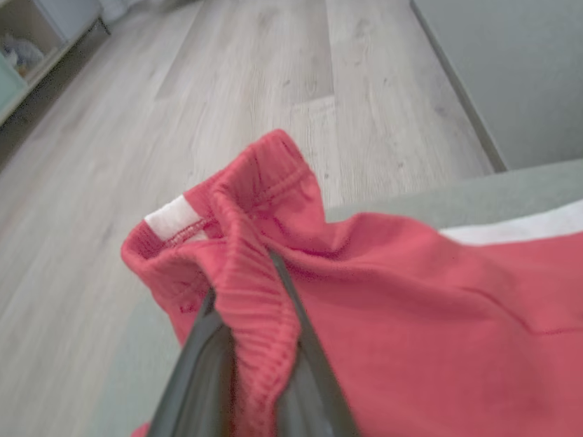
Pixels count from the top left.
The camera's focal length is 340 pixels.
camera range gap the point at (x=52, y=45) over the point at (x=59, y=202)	75 cm.
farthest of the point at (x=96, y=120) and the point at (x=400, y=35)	The point at (x=96, y=120).
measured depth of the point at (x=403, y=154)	82 cm.
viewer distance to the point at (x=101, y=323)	74 cm.
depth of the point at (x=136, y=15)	240 cm.
